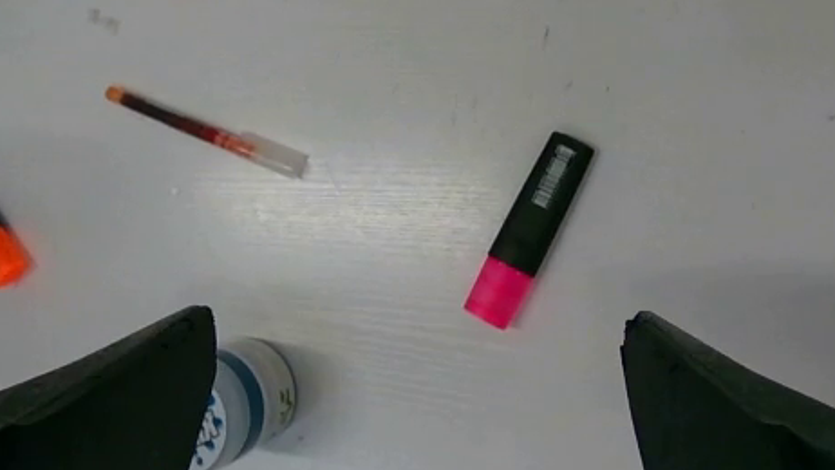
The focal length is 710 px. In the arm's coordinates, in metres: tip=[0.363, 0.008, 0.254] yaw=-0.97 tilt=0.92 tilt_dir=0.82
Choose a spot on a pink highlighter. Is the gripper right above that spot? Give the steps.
Pink highlighter: at (528, 230)
Where the gripper would land: (561, 278)
Gap right in the picture: about -0.015 m
Gap up in the picture: about 0.026 m
Picture right, in the arm's axes = (cos(yaw), sin(yaw)) = (cos(-0.97), sin(-0.97)) = (0.565, -0.825)
Picture up, in the arm's axes = (-sin(yaw), cos(yaw)) = (0.825, 0.565)
Move = gap right * picture right + gap up * picture up = -0.015 * (0.565, -0.825) + 0.026 * (0.825, 0.565) = (0.013, 0.027) m
Goal = tip + move = (0.363, 0.008) + (0.013, 0.027) = (0.376, 0.035) m
Length of the move = sqrt(0.013^2 + 0.027^2) = 0.030 m
Lined up (within 0.02 m)? 0.030 >= 0.02, so no
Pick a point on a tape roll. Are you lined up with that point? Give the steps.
Tape roll: at (252, 393)
Where the gripper would land: (561, 278)
Gap right in the picture: about -0.157 m
Gap up in the picture: about -0.061 m
Picture right, in the arm's axes = (cos(yaw), sin(yaw)) = (cos(-0.97), sin(-0.97)) = (0.565, -0.825)
Picture up, in the arm's axes = (-sin(yaw), cos(yaw)) = (0.825, 0.565)
Move = gap right * picture right + gap up * picture up = -0.157 * (0.565, -0.825) + (-0.061) * (0.825, 0.565) = (-0.139, 0.095) m
Goal = tip + move = (0.363, 0.008) + (-0.139, 0.095) = (0.224, 0.103) m
Length of the move = sqrt((-0.139)^2 + 0.095^2) = 0.168 m
Lined up (within 0.02 m)? 0.168 >= 0.02, so no
